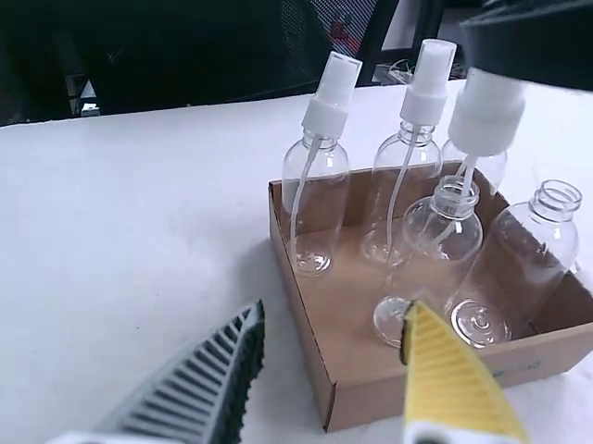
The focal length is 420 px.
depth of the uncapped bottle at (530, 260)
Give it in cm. The depth is 21.5 cm.
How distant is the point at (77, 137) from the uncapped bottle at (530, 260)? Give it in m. They're about 0.437 m apart.
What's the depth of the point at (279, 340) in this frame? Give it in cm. 27.6 cm.
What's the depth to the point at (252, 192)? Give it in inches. Estimated at 15.2 in.
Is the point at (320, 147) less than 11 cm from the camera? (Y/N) N
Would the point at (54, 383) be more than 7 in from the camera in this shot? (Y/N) Y
